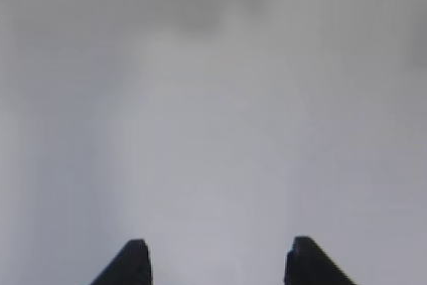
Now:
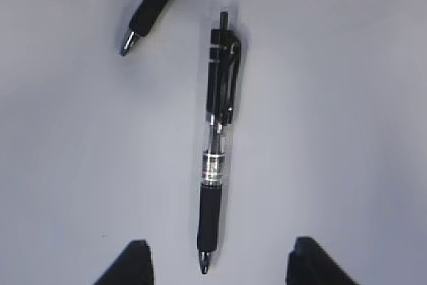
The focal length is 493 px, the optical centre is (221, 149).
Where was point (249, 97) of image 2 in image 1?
out of view
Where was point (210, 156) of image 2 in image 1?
out of view
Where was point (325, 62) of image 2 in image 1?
out of view
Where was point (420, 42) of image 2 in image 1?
out of view
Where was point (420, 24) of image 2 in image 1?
out of view
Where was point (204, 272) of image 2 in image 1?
out of view
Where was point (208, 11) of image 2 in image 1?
out of view
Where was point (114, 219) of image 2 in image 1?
out of view
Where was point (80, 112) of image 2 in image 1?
out of view
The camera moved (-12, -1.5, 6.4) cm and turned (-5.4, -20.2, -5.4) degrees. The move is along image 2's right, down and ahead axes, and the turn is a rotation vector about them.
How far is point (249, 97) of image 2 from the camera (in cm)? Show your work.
In image 1: out of view, so can't triangulate
Estimated depth ≈ 26.5 cm
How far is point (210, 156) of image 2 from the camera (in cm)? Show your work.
In image 1: out of view, so can't triangulate
Estimated depth ≈ 26.7 cm
